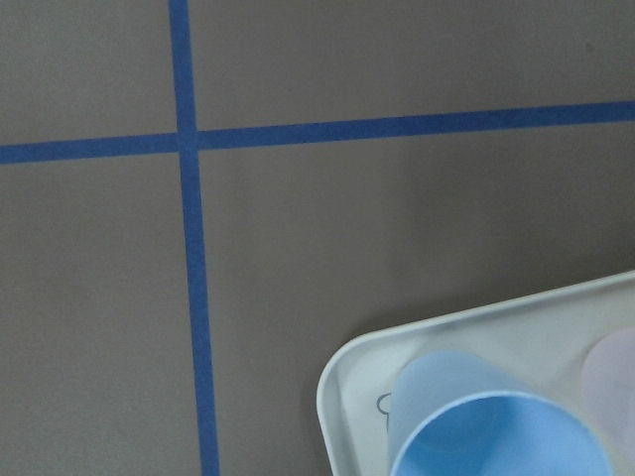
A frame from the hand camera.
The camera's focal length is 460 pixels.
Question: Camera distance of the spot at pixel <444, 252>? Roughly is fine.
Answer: About 23 cm from the camera.

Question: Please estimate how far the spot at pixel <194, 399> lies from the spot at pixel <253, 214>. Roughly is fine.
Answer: Estimated: 10 cm.

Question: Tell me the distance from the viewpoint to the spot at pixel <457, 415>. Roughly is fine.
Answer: The depth is 23 cm.

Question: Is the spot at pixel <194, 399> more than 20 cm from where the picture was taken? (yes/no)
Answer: Yes.

